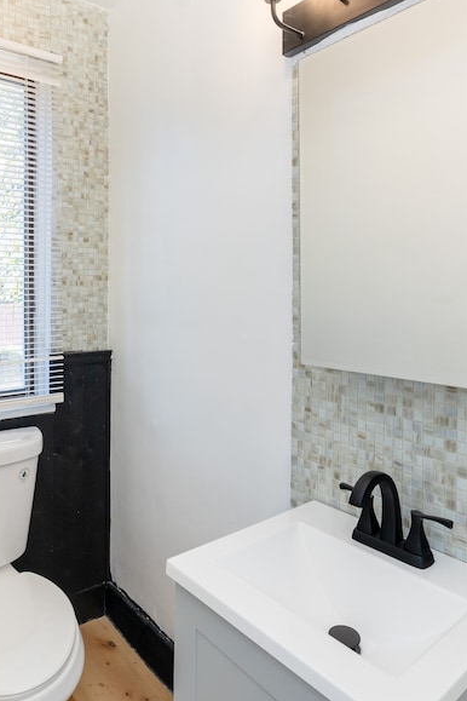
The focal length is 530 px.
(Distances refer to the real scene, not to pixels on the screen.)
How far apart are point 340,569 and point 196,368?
749mm

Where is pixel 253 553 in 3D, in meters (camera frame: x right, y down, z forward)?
(0.04, 0.42, 1.16)

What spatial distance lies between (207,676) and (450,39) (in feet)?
4.09

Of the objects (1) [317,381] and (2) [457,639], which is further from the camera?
(1) [317,381]

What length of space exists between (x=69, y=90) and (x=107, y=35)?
31cm

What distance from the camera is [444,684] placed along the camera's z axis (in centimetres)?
77

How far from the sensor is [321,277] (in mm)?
1204

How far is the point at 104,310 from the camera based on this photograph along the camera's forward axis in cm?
216

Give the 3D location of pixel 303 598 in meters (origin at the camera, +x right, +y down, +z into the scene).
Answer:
(0.14, 0.50, 1.15)

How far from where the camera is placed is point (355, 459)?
4.12ft

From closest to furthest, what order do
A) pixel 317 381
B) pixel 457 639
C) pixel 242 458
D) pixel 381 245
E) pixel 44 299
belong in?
pixel 457 639 < pixel 381 245 < pixel 317 381 < pixel 242 458 < pixel 44 299

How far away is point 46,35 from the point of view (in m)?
1.87

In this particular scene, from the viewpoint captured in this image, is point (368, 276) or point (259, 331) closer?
point (368, 276)

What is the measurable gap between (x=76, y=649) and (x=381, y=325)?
1181 mm

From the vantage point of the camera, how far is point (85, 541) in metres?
2.19

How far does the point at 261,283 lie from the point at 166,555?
1047 millimetres

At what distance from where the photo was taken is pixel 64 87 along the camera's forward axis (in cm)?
194

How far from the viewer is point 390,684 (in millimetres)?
775

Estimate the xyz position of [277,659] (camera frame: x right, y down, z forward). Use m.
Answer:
(0.07, 0.47, 0.87)

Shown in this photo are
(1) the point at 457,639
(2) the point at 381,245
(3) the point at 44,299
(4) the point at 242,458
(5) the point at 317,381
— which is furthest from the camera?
(3) the point at 44,299

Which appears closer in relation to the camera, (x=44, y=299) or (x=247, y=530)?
(x=247, y=530)

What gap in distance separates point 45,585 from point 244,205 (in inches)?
52.3

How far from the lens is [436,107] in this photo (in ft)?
3.12
